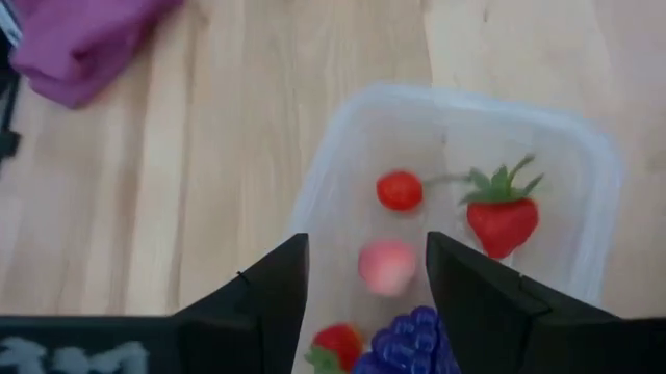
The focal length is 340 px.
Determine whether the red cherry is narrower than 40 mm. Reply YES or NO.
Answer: YES
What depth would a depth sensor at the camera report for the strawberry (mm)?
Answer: Approximately 154 mm
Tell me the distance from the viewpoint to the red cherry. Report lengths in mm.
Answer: Approximately 180 mm
